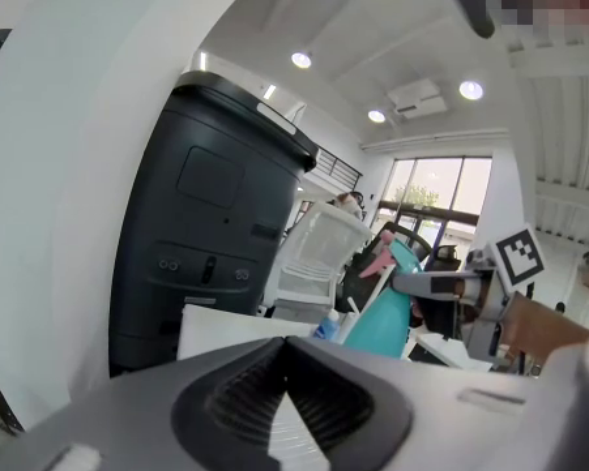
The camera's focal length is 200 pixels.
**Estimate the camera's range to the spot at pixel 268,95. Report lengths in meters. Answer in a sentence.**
Looking through the camera, the spot at pixel 268,95 is about 5.175m away.

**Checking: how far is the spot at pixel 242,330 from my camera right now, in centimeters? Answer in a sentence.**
The distance between the lens and the spot at pixel 242,330 is 41.1cm.

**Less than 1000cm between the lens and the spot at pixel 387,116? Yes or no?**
yes

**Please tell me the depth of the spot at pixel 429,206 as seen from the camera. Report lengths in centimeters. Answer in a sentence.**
The spot at pixel 429,206 is at a depth of 509.0cm.

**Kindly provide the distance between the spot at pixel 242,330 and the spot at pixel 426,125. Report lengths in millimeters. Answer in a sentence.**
The real-world distance between the spot at pixel 242,330 and the spot at pixel 426,125 is approximately 6556mm.

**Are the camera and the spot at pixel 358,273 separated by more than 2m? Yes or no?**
no

